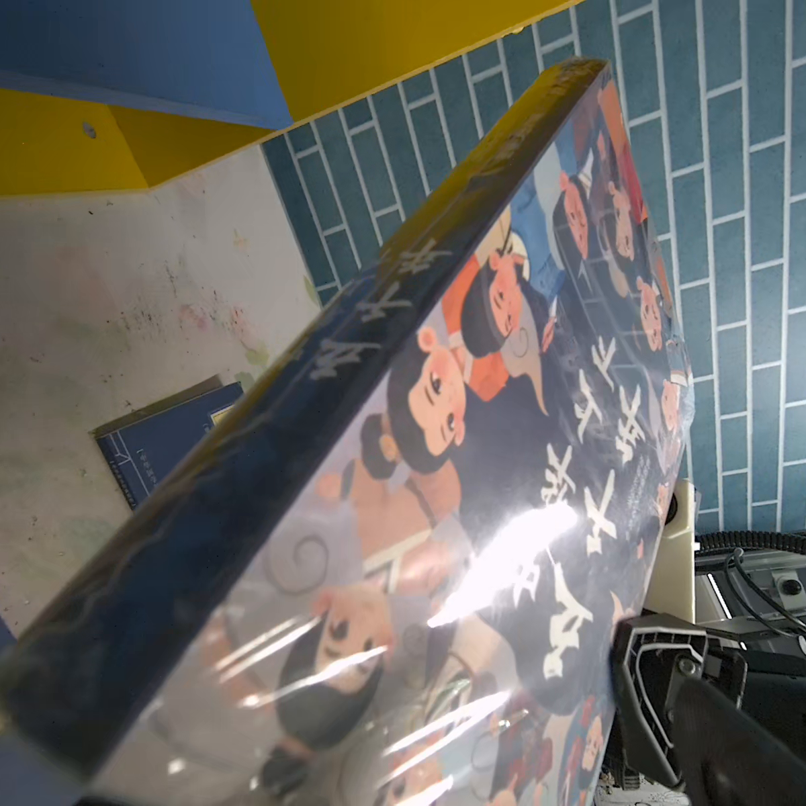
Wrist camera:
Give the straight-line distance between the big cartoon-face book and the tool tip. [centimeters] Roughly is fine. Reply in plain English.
My estimate: 4cm.
